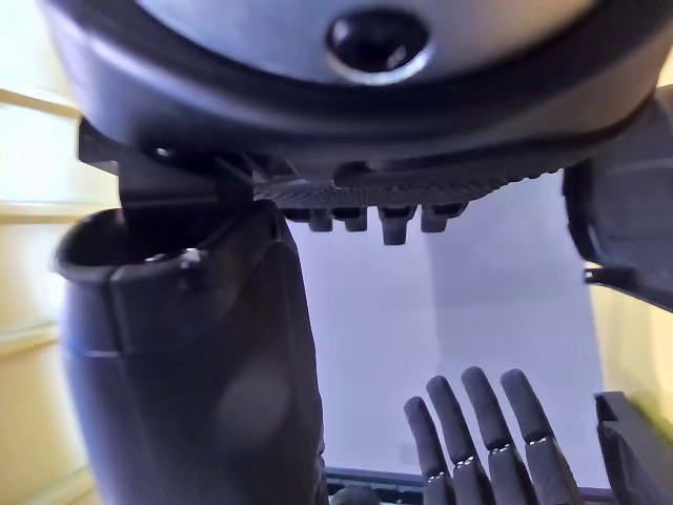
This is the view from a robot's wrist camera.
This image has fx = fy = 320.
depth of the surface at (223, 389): 6 centimeters
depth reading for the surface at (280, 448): 7 centimeters
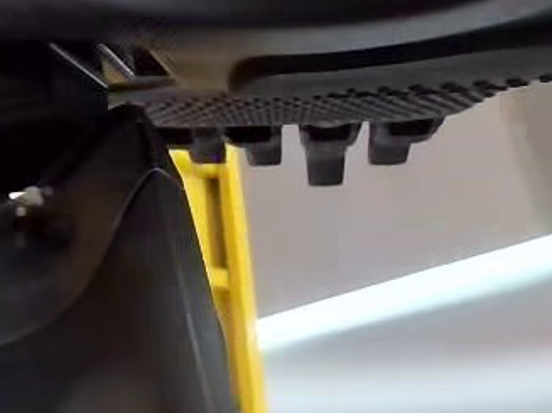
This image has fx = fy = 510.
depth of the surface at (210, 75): 7 centimeters
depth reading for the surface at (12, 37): 6 centimeters
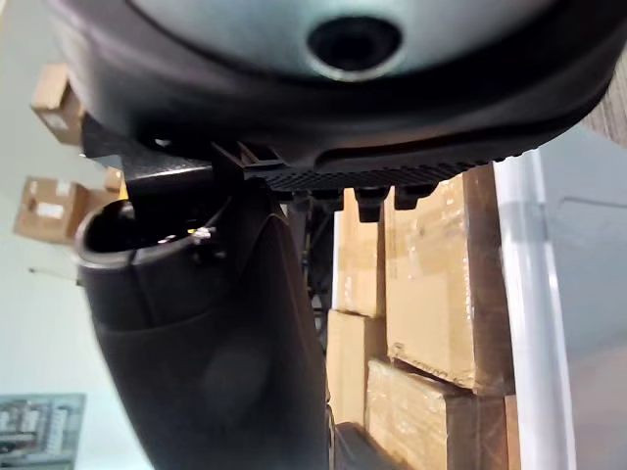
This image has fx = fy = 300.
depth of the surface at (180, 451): 6 centimeters
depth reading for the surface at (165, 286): 5 centimeters
